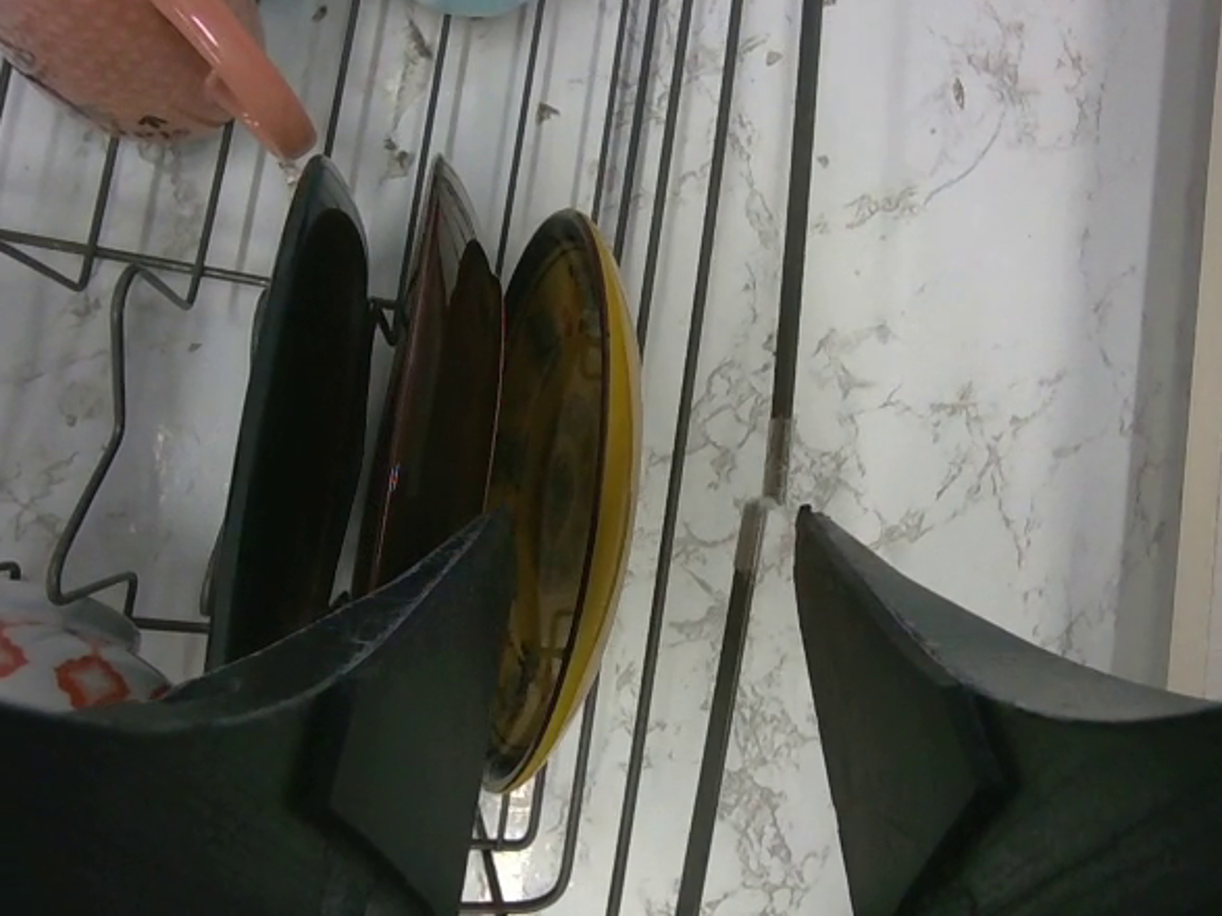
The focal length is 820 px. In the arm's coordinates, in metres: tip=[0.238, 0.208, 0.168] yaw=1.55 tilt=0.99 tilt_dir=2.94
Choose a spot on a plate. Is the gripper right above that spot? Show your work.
Plate: pixel (552, 625)
Going straight down, the gripper lands at: (636, 529)
Gap right in the image ≈ -0.014 m
Gap up in the image ≈ -0.021 m
Image right, in the arm's axes = (cos(yaw), sin(yaw)) = (cos(1.55), sin(1.55)) = (0.021, 1.000)
Image up, in the arm's axes = (-sin(yaw), cos(yaw)) = (-1.000, 0.021)
Move = gap right * image right + gap up * image up = -0.014 * (0.021, 1.000) + (-0.021) * (-1.000, 0.021) = (0.021, -0.014) m
Target = tip + move = (0.238, 0.208) + (0.021, -0.014) = (0.259, 0.194) m
Length of the move = sqrt(0.021^2 + (-0.014)^2) = 0.025 m
Lined up (within 0.02 m)? 0.025 >= 0.02, so no
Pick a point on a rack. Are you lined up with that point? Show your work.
Rack: pixel (515, 827)
Going straight down, the gripper lands at: (636, 529)
Gap right in the image ≈ -0.008 m
Gap up in the image ≈ -0.110 m
Image right, in the arm's axes = (cos(yaw), sin(yaw)) = (cos(1.55), sin(1.55)) = (0.021, 1.000)
Image up, in the arm's axes = (-sin(yaw), cos(yaw)) = (-1.000, 0.021)
Move = gap right * image right + gap up * image up = -0.008 * (0.021, 1.000) + (-0.110) * (-1.000, 0.021) = (0.110, -0.010) m
Target = tip + move = (0.238, 0.208) + (0.110, -0.010) = (0.348, 0.198) m
Length of the move = sqrt(0.110^2 + (-0.010)^2) = 0.110 m
Lined up (within 0.02 m)? 0.110 >= 0.02, so no
